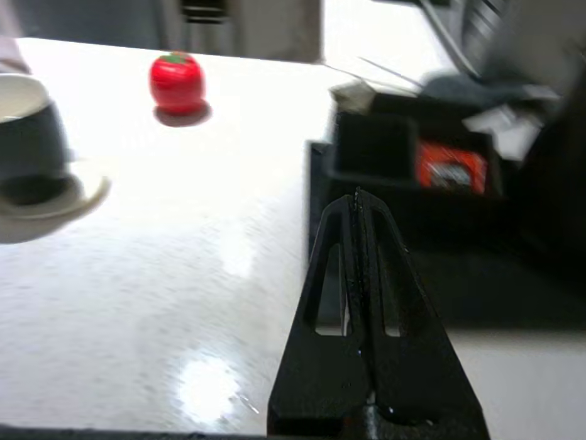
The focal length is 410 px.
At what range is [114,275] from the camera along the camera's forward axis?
0.353 metres

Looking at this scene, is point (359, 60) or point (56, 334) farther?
point (359, 60)

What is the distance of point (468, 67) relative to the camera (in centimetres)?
61.6

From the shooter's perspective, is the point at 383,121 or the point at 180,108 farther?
the point at 180,108

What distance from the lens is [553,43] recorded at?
0.566 meters

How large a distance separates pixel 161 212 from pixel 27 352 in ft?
0.529

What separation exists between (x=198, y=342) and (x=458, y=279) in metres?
0.226

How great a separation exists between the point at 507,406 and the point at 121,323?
29.4cm

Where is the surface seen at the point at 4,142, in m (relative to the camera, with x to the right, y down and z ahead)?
(-0.239, -0.064, 0.348)

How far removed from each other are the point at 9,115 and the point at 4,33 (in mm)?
216

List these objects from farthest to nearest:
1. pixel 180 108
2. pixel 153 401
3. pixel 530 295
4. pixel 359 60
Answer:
pixel 359 60 → pixel 180 108 → pixel 530 295 → pixel 153 401

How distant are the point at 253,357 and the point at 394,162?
0.249 m

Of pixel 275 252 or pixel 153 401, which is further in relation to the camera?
pixel 275 252

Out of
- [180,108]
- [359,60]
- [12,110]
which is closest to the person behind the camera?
[12,110]

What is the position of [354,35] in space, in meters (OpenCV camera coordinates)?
(0.120, -0.361, 0.784)

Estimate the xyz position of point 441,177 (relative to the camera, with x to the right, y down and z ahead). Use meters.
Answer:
(0.148, -0.043, 0.396)

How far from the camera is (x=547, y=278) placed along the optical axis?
0.348 meters

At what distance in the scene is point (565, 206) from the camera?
335 mm

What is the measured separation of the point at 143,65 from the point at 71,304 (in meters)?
0.430

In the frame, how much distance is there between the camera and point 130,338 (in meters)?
0.312

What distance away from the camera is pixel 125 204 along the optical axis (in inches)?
16.35

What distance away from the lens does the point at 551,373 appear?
0.292m

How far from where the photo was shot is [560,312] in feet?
1.069
